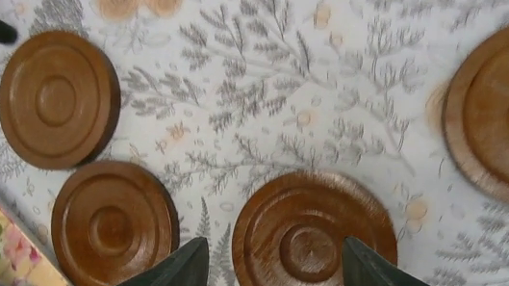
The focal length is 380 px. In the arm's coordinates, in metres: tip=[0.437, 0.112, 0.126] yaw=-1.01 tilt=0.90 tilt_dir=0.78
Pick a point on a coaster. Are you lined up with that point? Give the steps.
Coaster: at (293, 223)
Where the gripper would land if lowered vertically: (318, 225)
Offset right in the picture ≈ -0.017 m
Offset up in the picture ≈ 0.000 m
Picture right, in the arm's axes = (cos(yaw), sin(yaw)) = (cos(-1.01), sin(-1.01)) = (0.532, -0.847)
Picture up, in the arm's axes = (-sin(yaw), cos(yaw)) = (0.847, 0.532)
Move = offset right × picture right + offset up × picture up = -0.017 × (0.532, -0.847) + 0.000 × (0.847, 0.532) = (-0.009, 0.014) m
Target = tip + move = (0.437, 0.112) + (-0.009, 0.014) = (0.428, 0.126) m
Length of the move = √((-0.009)² + 0.014²) = 0.017 m
Lined up (within 0.02 m)? 0.017 < 0.02, so yes
